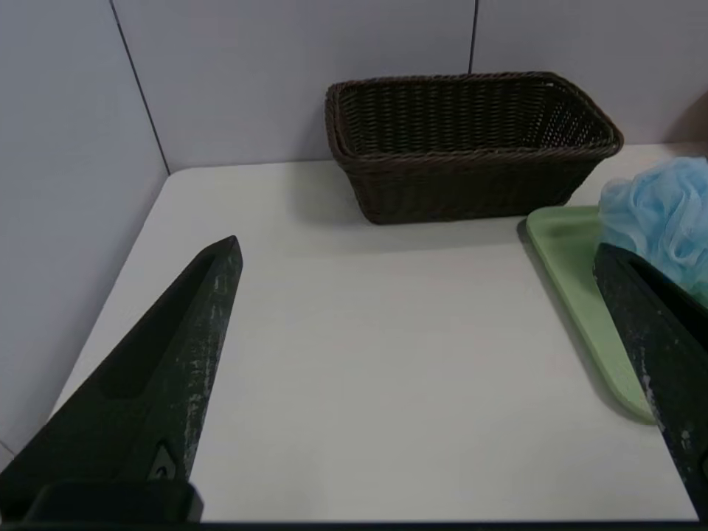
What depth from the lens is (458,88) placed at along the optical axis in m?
0.581

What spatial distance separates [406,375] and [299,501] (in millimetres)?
122

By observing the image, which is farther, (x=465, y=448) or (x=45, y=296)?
(x=45, y=296)

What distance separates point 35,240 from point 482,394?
14.63 inches

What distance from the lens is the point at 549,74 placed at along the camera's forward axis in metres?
0.569

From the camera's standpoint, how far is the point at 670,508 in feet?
0.929

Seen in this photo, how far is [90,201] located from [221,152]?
8.18 inches

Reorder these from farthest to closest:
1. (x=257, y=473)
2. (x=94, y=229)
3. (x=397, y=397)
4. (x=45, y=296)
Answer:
(x=94, y=229), (x=45, y=296), (x=397, y=397), (x=257, y=473)

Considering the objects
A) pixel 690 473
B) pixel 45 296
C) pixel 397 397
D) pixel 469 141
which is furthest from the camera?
pixel 469 141

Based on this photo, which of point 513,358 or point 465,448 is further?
point 513,358

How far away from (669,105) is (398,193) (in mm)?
428

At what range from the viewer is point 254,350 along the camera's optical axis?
404mm

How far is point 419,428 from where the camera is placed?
0.339 metres

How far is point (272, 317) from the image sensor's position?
0.433 meters

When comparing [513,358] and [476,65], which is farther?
[476,65]

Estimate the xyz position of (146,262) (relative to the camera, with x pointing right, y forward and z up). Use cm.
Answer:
(-21.5, 50.4, 0.3)

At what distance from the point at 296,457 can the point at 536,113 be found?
1.643 feet

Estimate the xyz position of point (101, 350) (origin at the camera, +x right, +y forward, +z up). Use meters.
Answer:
(-0.216, 0.416, -0.073)

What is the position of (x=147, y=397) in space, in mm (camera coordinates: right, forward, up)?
(-32, 75, -20)

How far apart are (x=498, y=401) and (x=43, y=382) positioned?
357mm

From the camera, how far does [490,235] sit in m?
0.506

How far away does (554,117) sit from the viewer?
56.5 cm

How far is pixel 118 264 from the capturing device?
0.519 meters
